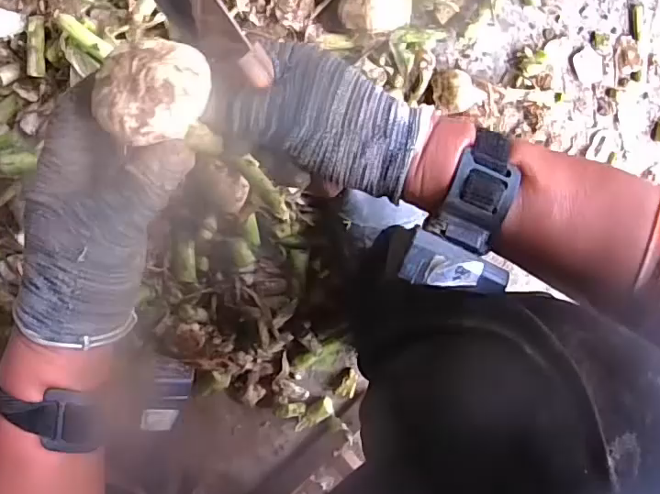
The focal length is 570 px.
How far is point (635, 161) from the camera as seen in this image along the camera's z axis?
591mm

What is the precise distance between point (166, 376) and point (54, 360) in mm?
63

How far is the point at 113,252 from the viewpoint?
0.804 ft

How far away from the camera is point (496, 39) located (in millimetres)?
513

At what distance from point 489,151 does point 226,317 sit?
0.34 m

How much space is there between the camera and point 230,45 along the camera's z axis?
29.1cm

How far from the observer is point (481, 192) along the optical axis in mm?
292

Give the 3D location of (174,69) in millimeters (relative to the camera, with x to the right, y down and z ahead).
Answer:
(-65, -77, 229)

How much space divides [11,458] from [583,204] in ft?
1.09

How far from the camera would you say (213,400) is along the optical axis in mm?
635

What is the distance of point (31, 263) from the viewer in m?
0.25

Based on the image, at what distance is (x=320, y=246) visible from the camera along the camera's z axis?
54.5 cm

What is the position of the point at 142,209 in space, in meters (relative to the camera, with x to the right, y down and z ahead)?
(-0.084, -0.017, 0.245)

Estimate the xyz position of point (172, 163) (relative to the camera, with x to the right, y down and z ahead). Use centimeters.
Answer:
(-7.2, -3.9, 25.2)

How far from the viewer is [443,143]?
11.70 inches

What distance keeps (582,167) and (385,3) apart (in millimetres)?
231
